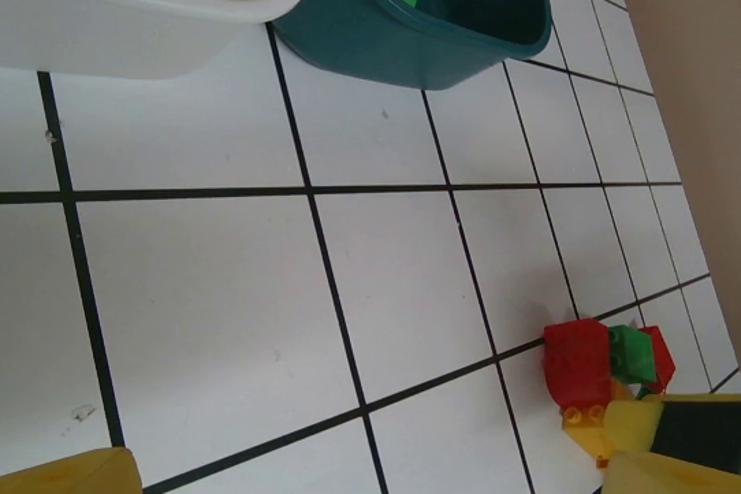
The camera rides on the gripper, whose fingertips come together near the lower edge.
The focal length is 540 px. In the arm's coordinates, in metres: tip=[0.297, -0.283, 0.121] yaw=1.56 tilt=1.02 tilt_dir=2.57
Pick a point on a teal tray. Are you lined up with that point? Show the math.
Teal tray: pixel (395, 51)
Spot straight below the gripper: (146, 474)
Offset right in the image ≈ 0.070 m
Offset up in the image ≈ 0.178 m
Image right, in the arm's axes = (cos(yaw), sin(yaw)) = (cos(1.56), sin(1.56)) = (0.011, 1.000)
Image up, in the arm's axes = (-sin(yaw), cos(yaw)) = (-1.000, 0.011)
Move = offset right × image right + offset up × image up = 0.070 × (0.011, 1.000) + 0.178 × (-1.000, 0.011) = (-0.177, 0.072) m
Target = tip + move = (0.297, -0.283) + (-0.177, 0.072) = (0.120, -0.211) m
Length of the move = √((-0.177)² + 0.072²) = 0.191 m
Lined up (within 0.02 m)? 0.191 ≥ 0.02, so no
